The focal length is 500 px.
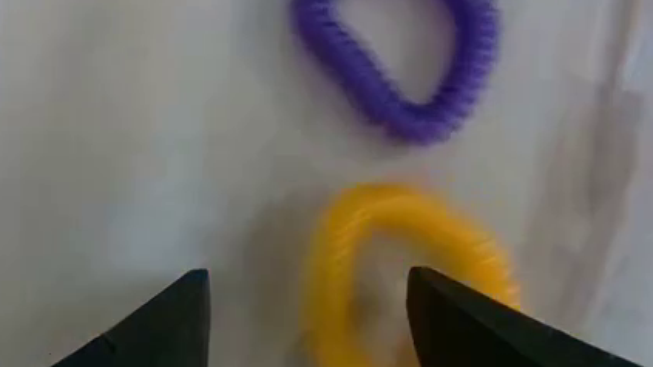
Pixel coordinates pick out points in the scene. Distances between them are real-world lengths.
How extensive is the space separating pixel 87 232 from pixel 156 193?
1.8cm

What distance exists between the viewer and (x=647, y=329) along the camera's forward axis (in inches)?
4.90

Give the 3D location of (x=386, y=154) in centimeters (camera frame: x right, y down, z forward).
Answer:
(1.4, -0.7, 12.1)

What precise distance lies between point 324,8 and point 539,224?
0.236ft

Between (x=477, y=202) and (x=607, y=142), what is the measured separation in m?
0.036

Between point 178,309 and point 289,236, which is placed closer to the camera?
point 178,309

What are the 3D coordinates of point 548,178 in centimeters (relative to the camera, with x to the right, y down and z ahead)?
(5.3, -0.1, 12.6)

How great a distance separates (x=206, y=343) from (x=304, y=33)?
7.2 centimetres

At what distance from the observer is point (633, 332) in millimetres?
124

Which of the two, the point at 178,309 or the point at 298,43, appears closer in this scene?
the point at 178,309

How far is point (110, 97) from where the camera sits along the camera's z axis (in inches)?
4.47

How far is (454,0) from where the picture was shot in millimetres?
125

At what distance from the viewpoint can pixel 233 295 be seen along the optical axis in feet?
0.367

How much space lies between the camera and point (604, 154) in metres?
0.129

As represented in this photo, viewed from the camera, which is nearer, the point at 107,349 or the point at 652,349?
the point at 107,349

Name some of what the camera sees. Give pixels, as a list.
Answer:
- orange spring keychain (403, 313)

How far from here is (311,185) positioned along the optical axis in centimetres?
11.8

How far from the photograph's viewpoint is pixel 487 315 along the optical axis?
0.271ft
